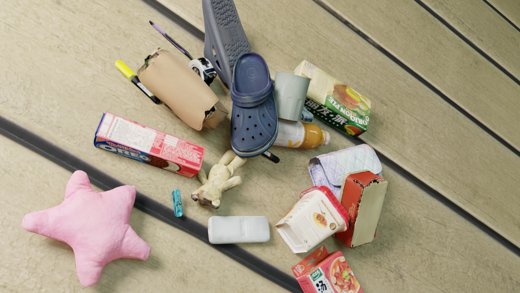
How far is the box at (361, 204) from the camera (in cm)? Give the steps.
Opposite edges: (369, 170), (349, 248)
Actual size across the view ≈ 18.2 cm
Apparent size = sqrt((369 - 349)^2 + (248 - 170)^2) = 81 px
Focal length ≈ 370 px
Distance = focal length * actual size / apparent size = 370 * 18.2 / 81 = 83.1 cm
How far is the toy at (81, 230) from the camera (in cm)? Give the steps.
Opposite edges: (72, 174), (146, 259)
Actual size across the view ≈ 19.4 cm
Apparent size = sqrt((146 - 72)^2 + (259 - 174)^2) = 113 px
Distance = focal length * actual size / apparent size = 370 * 19.4 / 113 = 63.5 cm
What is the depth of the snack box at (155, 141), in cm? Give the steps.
Opposite edges: (96, 129), (202, 163)
Actual size across the view ≈ 22.0 cm
Apparent size = sqrt((202 - 96)^2 + (163 - 129)^2) = 111 px
Distance = focal length * actual size / apparent size = 370 * 22.0 / 111 = 73.3 cm
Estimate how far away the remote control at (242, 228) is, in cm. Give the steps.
Opposite edges: (207, 230), (270, 230)
Actual size across the view ≈ 12.9 cm
Apparent size = 270 - 207 = 63 px
Distance = focal length * actual size / apparent size = 370 * 12.9 / 63 = 75.8 cm
